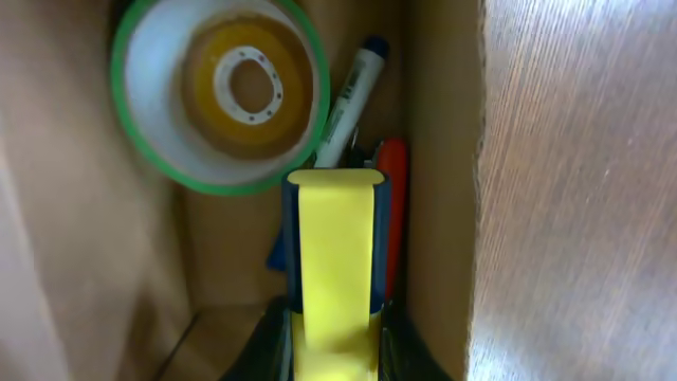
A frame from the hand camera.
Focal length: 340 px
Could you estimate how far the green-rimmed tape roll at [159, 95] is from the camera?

roughly 156 mm

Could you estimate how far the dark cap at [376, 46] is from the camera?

roughly 172 mm

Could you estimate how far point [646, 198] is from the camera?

roughly 206 mm

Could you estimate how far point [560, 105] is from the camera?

roughly 191 mm

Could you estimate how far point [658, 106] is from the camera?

roughly 192 mm

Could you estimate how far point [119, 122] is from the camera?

roughly 146 mm

